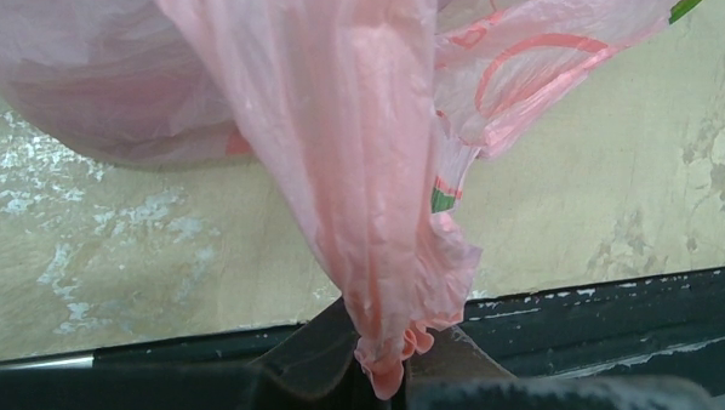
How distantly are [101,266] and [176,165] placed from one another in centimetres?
6.6

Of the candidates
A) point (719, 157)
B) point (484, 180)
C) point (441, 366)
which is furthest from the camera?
point (719, 157)

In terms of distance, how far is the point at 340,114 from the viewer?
0.271 ft

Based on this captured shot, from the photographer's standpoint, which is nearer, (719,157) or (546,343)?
(546,343)

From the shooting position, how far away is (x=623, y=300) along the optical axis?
1.356ft

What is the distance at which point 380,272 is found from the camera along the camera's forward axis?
90 mm

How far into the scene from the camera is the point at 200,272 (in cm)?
31.5

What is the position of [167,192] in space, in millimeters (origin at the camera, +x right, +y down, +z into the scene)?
(-109, -8, 309)

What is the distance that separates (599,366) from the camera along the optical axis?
0.400m

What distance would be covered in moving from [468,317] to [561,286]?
8.7cm

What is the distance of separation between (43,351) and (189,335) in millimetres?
70

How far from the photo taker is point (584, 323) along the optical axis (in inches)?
15.73

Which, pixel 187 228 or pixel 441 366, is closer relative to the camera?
pixel 441 366

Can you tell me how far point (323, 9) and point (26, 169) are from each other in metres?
0.266

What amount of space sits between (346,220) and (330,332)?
0.020 metres

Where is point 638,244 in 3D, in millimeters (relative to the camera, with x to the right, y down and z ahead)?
(237, 34, 423)

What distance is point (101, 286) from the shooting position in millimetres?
299

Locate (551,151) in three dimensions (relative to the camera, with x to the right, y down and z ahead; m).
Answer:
(0.148, -0.042, 0.394)

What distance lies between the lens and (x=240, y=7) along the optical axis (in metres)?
0.084

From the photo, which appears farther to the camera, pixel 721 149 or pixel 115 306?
pixel 721 149

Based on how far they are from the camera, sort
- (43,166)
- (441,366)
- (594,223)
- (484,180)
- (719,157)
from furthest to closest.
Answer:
1. (719,157)
2. (594,223)
3. (484,180)
4. (43,166)
5. (441,366)

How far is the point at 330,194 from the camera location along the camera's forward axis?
0.086m

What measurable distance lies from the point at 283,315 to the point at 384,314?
249 millimetres
